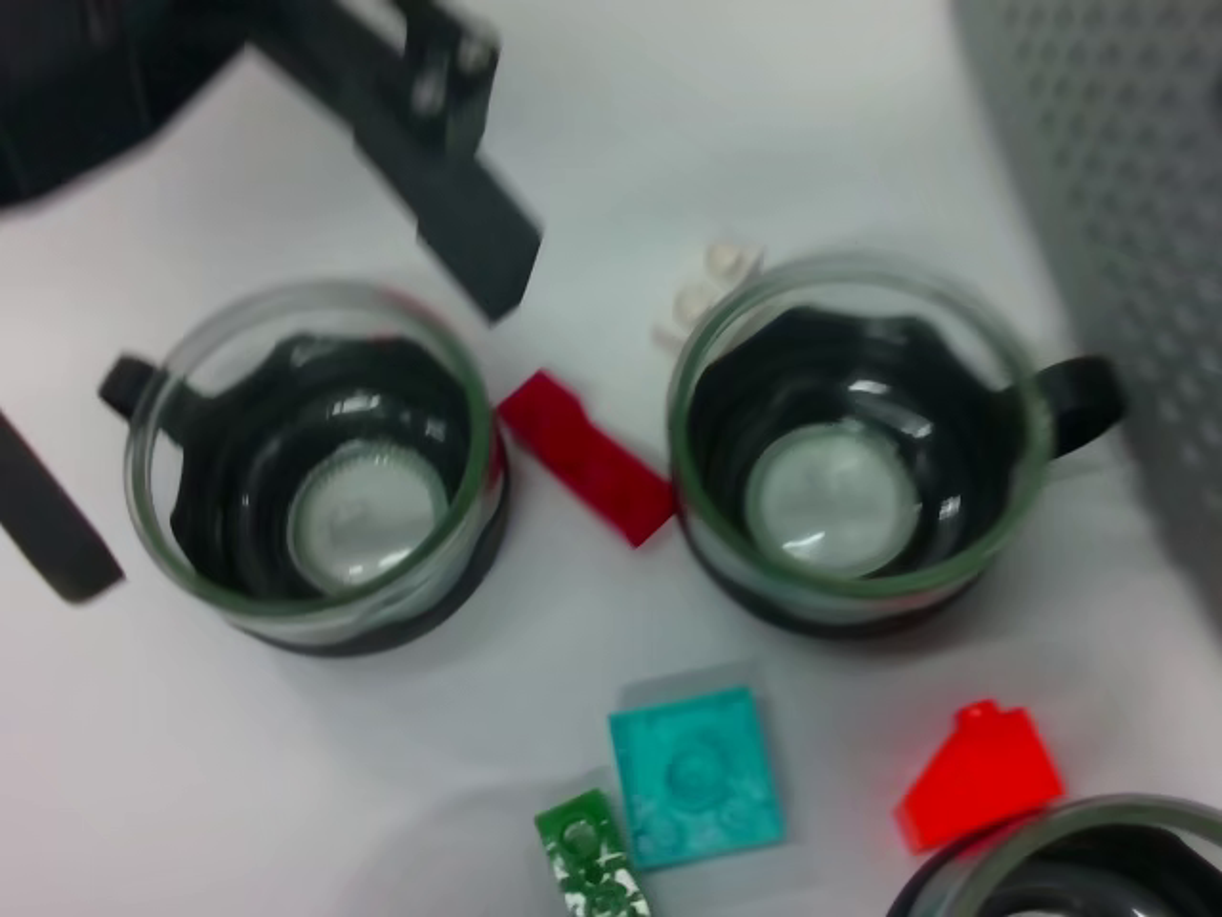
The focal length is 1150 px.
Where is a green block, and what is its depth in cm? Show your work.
Pixel: (579, 831)
Opposite edges: (557, 877), (624, 851)
Size in pixels = √((624 - 557)² + (877 - 851)²) = 72 px
True size ≈ 1.6 cm
Distance from the camera = focal length · true size / size in pixels = 1150 · 1.6 / 72 = 25.6 cm
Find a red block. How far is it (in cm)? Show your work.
Pixel: (990, 774)
Opposite edges: (905, 797), (1041, 742)
Size in pixels = √((1041 - 905)² + (797 - 742)²) = 147 px
True size ≈ 3.1 cm
Distance from the camera = focal length · true size / size in pixels = 1150 · 3.1 / 147 = 24.3 cm
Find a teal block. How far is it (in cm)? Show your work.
Pixel: (697, 784)
Opposite edges: (679, 702), (710, 854)
Size in pixels = √((710 - 679)² + (854 - 702)²) = 155 px
True size ≈ 3.3 cm
Distance from the camera = focal length · true size / size in pixels = 1150 · 3.3 / 155 = 24.5 cm
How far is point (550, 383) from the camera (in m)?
0.291
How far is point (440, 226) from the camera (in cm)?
16.8
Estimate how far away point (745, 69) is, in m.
0.332
